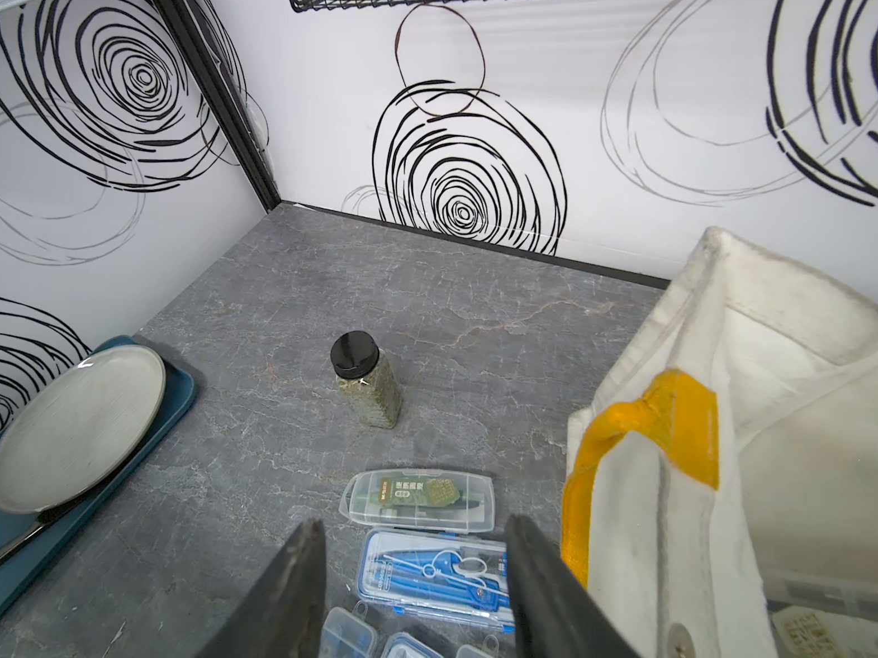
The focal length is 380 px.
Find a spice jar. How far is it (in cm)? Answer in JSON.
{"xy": [369, 386], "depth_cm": 34.0}
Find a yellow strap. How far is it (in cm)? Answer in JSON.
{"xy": [674, 412], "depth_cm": 14.8}
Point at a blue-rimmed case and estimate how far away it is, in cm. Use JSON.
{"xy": [432, 575], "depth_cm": 29.7}
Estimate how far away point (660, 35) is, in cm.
33.3
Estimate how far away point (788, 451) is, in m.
0.25
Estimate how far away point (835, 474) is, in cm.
22.5
